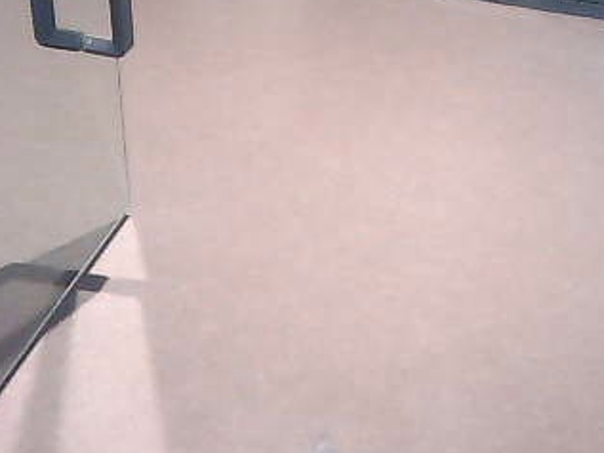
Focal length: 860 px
camera range to pixel x=201, y=429: 121 cm
point-to-point distance pixel x=404, y=223–pixel x=460, y=311: 25 cm
foreground pick, pixel x=467, y=290 vs pixel x=231, y=145: Pixel x=467, y=290
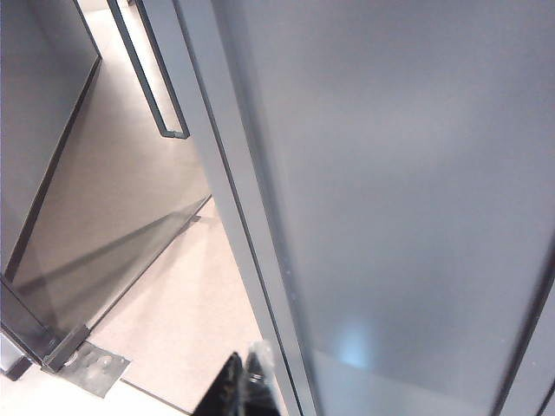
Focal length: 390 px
camera range to pixel x=277, y=364: 49 cm
point-to-point distance pixel x=501, y=252–pixel x=516, y=321: 7 cm
foreground pick, pixel x=297, y=280 vs pixel x=398, y=207: Pixel x=398, y=207
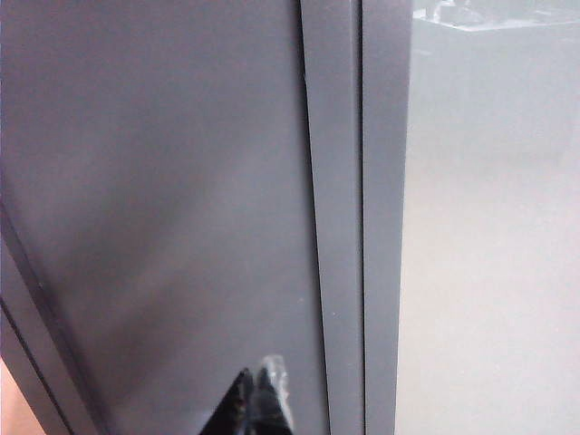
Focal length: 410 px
camera range to the vertical grey frame post at x=353, y=207: 25 cm
point-to-point distance the vertical grey frame post at x=353, y=207–pixel x=130, y=350: 22 cm
foreground pick, pixel x=104, y=215 vs pixel x=130, y=350: Pixel x=104, y=215
